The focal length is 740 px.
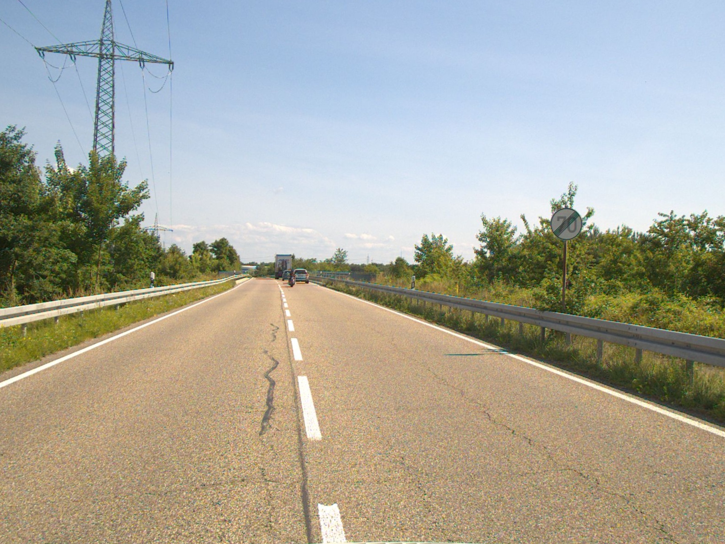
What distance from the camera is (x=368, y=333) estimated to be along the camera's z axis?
17977 mm

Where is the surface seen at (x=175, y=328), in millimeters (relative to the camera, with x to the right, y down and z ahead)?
(-4714, 1347, 18752)

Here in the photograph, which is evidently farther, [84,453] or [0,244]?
[0,244]

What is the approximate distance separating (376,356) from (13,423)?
6971 mm

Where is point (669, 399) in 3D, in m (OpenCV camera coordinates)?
(3.60, 1.42, 8.69)

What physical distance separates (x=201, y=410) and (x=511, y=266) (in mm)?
32236

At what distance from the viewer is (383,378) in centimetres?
1055

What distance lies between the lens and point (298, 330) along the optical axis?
1897 cm

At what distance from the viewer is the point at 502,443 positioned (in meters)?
6.67

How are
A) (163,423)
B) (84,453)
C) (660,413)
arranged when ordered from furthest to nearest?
1. (660,413)
2. (163,423)
3. (84,453)

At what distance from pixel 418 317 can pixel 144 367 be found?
44.1ft

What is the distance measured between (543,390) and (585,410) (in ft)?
4.13

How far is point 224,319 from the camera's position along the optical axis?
22.3m

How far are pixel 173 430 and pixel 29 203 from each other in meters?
25.3

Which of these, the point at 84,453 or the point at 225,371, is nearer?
the point at 84,453

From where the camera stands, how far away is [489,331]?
16.6 metres

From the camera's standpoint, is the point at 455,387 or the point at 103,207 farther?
the point at 103,207

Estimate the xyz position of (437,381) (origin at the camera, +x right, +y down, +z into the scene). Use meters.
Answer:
(1.05, 1.45, 10.35)

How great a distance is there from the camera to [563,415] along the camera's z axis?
794cm

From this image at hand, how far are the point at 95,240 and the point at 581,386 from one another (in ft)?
120

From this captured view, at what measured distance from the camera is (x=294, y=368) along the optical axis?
11491 millimetres

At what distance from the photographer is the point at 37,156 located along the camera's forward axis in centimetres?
3310

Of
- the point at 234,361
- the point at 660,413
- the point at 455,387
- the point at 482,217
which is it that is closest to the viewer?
the point at 660,413
